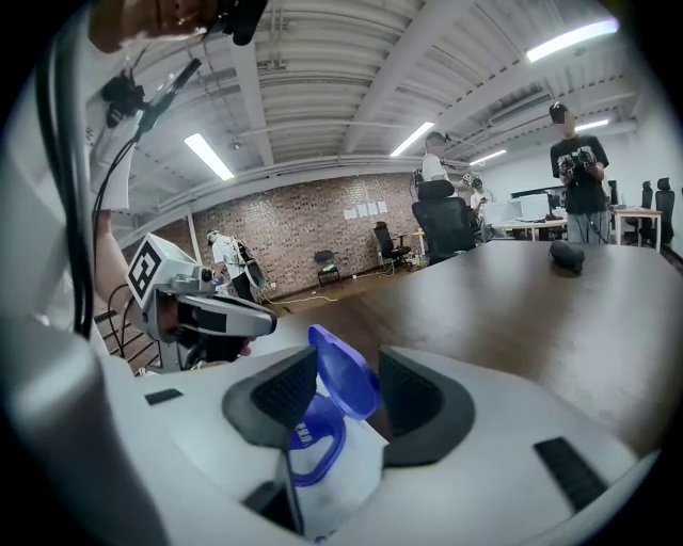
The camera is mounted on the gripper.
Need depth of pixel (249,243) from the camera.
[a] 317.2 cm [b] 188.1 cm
a
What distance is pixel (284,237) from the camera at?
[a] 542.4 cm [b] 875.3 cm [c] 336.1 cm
c
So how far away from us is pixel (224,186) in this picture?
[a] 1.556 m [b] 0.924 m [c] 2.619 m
c
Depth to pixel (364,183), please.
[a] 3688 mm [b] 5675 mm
a
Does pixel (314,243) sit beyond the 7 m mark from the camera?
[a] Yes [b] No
b
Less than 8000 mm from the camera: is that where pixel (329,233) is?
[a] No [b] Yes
b
